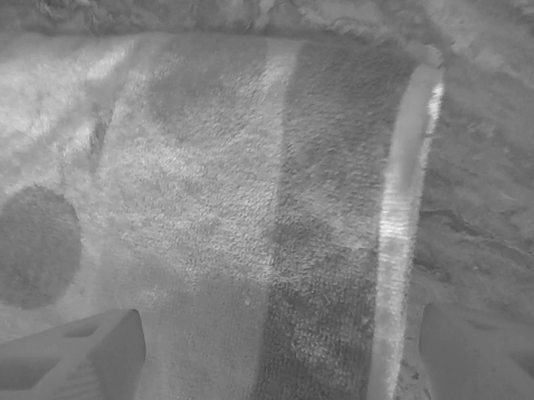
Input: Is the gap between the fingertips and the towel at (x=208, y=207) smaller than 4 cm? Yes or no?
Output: no
